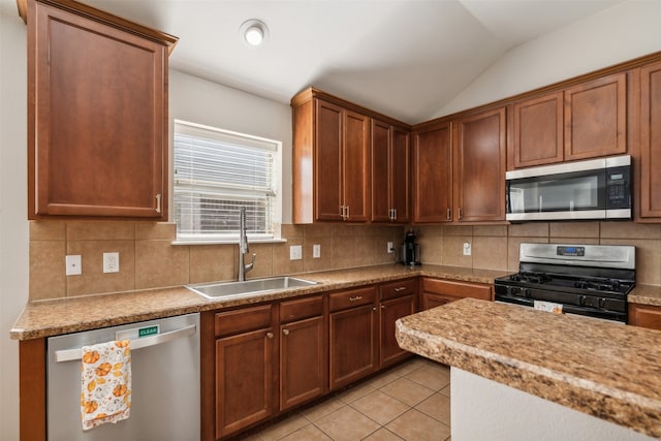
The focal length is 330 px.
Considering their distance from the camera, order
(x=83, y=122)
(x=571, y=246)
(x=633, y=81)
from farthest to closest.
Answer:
1. (x=571, y=246)
2. (x=633, y=81)
3. (x=83, y=122)

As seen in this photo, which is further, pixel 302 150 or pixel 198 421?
pixel 302 150

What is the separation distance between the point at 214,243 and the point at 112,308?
816mm

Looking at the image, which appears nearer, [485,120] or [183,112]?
[183,112]

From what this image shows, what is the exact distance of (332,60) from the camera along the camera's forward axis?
8.21 feet

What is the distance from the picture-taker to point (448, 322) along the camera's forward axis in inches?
31.9

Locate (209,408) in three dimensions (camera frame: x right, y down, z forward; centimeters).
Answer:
(-67, 103, 180)

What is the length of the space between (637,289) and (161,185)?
309 centimetres

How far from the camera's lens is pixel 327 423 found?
2.16 metres

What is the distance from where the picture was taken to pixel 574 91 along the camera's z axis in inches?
95.4

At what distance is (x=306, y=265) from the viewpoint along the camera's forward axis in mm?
2928

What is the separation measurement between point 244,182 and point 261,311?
1.12m

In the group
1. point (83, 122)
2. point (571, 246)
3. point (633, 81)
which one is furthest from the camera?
point (571, 246)

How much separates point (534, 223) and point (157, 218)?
296cm

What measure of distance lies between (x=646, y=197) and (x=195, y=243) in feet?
9.86

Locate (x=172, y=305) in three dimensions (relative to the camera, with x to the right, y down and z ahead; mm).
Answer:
(-825, 444, 1719)

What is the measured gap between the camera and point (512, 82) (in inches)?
118

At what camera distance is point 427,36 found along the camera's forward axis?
2.59m

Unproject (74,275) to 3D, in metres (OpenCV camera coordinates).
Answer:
(-1.45, 0.31, 1.86)

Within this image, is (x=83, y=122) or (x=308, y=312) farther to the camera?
(x=308, y=312)

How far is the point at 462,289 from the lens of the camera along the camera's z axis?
2.77m

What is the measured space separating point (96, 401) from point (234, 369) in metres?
0.68

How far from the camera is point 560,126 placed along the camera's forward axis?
8.12 feet
